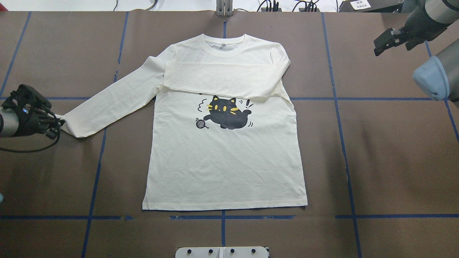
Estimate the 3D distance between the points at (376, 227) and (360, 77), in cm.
52.2
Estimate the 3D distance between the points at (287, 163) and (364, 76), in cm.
45.7
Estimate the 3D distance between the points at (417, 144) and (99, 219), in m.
1.05
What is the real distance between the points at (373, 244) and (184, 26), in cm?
101.1
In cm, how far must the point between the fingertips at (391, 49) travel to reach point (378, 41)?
8.9
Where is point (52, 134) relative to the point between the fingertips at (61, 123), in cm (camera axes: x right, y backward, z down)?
3.7, 9.5, 3.4
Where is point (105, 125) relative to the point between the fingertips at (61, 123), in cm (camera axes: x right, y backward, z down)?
10.9, -5.9, 0.6
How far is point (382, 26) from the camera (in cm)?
102.5
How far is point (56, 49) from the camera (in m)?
0.97
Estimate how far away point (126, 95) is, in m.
0.90
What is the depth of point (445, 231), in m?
0.76
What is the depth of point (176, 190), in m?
0.78
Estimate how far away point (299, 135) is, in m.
0.85
